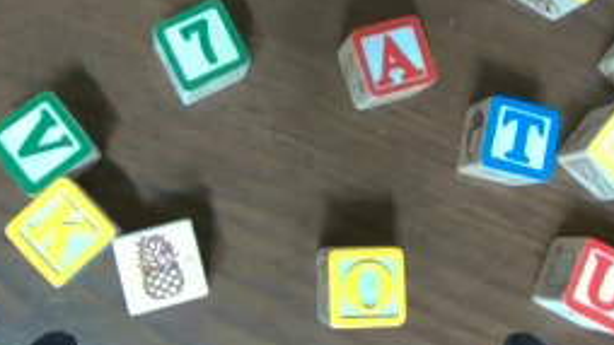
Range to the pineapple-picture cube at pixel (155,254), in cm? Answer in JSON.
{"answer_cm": 29.4}

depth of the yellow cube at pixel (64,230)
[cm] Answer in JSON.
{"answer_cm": 29.2}

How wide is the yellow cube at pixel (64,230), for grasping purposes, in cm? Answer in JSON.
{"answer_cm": 3.1}

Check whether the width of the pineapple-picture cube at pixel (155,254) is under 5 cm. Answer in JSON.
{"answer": true}

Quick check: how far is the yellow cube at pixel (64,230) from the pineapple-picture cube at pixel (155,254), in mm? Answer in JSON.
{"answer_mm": 35}

